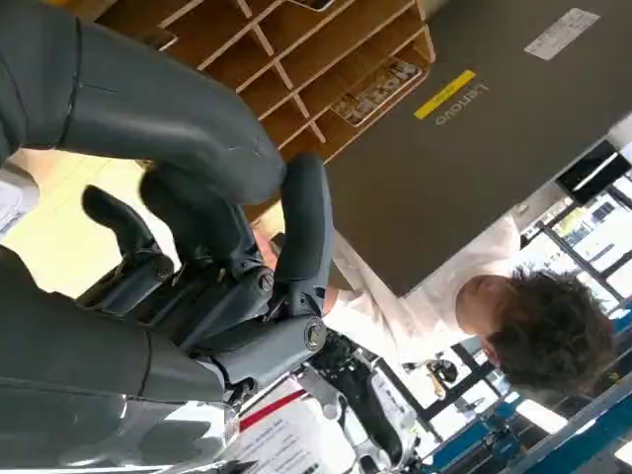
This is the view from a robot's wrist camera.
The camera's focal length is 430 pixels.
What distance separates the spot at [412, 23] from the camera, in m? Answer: It's 0.297 m away.
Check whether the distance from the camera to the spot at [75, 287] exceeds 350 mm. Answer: Yes
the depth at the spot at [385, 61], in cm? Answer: It's roughly 29.6 cm from the lens.
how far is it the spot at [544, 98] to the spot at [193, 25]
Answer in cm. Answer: Looks like 33.4 cm.
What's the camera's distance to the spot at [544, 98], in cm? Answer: 41.8 cm, roughly.
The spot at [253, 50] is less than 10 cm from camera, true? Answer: No
